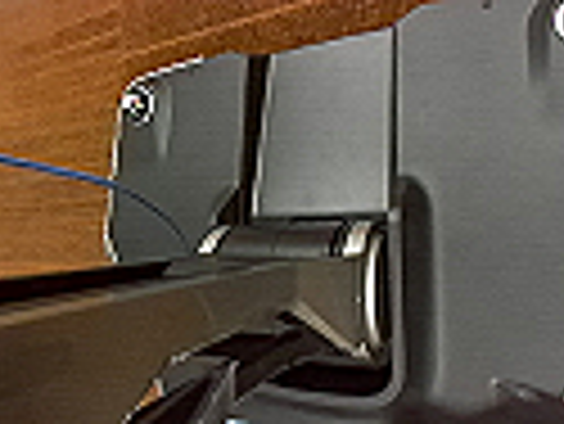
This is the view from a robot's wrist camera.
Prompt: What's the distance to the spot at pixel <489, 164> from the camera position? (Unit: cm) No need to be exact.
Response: About 38 cm.

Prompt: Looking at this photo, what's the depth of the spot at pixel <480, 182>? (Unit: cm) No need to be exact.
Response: About 38 cm.

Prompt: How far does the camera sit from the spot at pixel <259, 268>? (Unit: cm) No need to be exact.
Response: About 24 cm.

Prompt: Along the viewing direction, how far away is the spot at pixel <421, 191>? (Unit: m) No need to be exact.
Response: About 0.40 m.

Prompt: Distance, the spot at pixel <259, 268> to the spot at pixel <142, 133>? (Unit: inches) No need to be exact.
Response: About 17 in.

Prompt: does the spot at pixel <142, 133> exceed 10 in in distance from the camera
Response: Yep.

